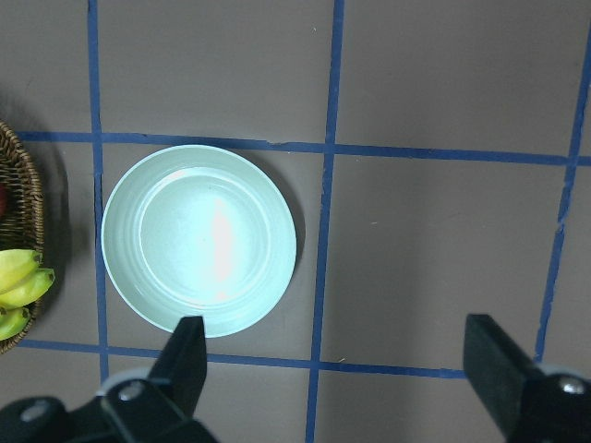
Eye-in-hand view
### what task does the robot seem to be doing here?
Maybe moving fruit between basket and plate

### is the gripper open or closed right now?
Open

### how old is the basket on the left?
Can't tell the basket's age from a photo.

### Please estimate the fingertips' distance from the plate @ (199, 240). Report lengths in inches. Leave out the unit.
12.3

